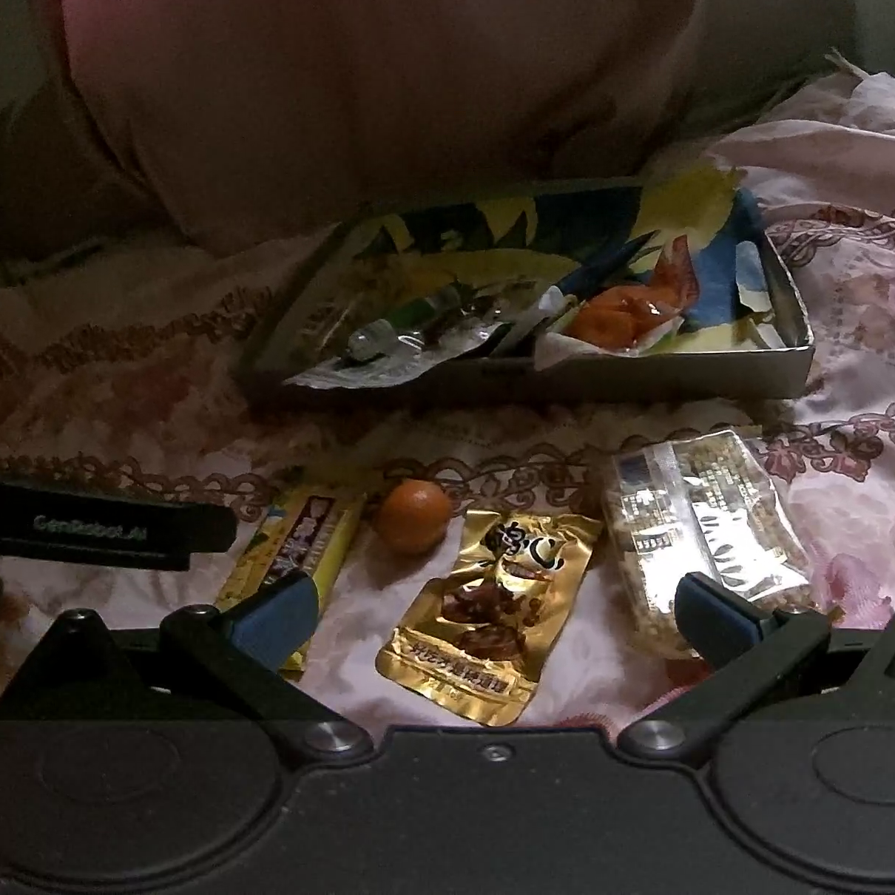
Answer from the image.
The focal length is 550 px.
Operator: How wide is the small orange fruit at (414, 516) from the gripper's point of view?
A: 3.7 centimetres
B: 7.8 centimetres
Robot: A
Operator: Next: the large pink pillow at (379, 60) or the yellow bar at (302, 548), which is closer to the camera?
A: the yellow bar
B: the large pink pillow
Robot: A
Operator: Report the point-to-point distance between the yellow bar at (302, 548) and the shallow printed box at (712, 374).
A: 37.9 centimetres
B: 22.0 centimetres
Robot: B
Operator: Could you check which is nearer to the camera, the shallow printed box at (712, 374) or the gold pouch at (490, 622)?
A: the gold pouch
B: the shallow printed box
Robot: A
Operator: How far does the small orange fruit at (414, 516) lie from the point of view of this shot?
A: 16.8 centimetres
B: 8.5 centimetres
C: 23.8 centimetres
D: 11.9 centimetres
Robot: C
